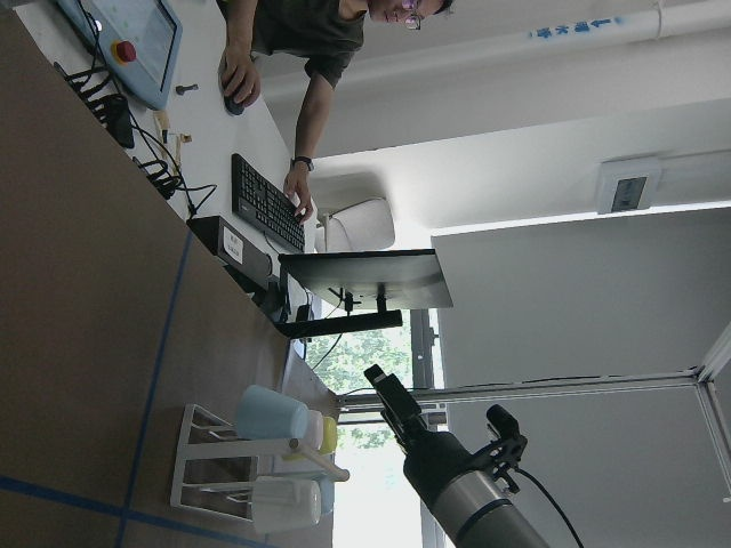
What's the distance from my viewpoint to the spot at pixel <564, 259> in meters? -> 2.71 m.
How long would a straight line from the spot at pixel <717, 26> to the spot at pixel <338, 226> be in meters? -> 1.83 m.
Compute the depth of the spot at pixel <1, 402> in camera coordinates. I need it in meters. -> 0.47 m.
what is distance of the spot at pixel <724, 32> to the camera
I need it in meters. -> 2.20 m.
